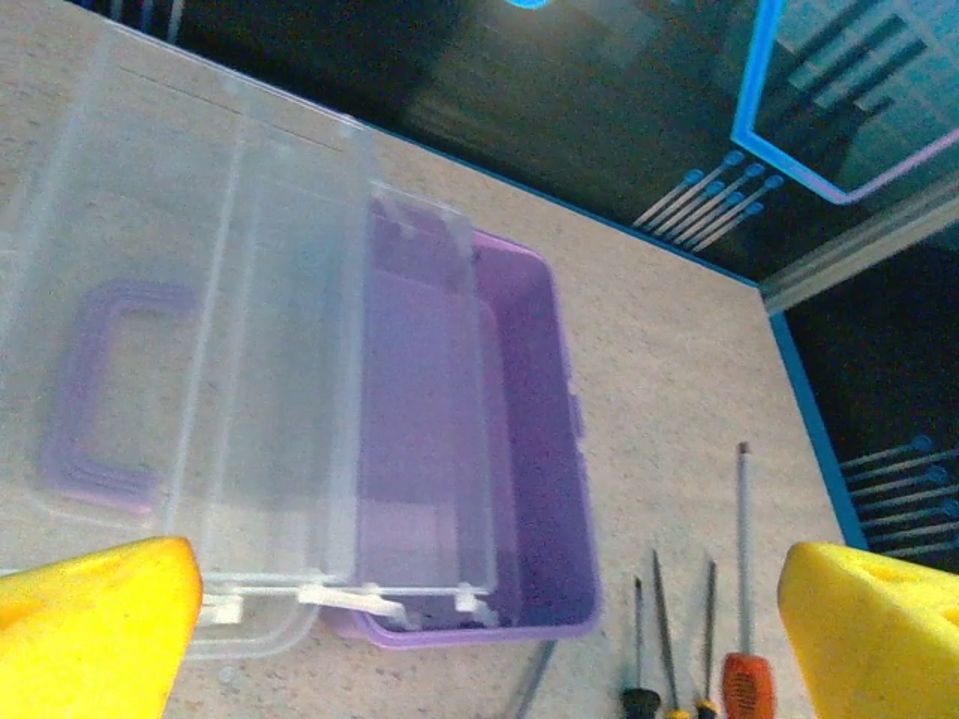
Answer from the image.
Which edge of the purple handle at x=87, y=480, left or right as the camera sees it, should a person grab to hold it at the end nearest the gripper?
Right.
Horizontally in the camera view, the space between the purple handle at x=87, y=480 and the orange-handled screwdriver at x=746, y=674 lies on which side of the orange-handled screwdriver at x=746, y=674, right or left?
Left.
